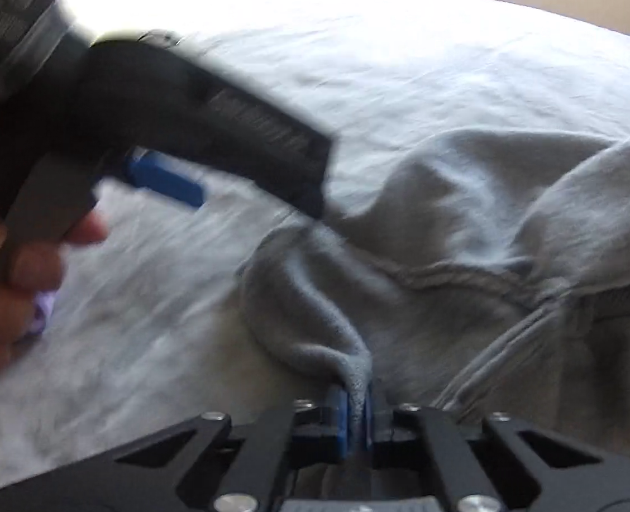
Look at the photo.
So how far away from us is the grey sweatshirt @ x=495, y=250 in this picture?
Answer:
159mm
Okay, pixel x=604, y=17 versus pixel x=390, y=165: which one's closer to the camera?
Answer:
pixel x=390, y=165
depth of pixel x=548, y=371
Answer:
122mm
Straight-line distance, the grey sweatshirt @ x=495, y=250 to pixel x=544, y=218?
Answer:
25mm
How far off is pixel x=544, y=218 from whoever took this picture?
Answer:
144mm
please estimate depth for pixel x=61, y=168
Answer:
110mm
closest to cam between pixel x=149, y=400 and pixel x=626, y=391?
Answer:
pixel x=626, y=391
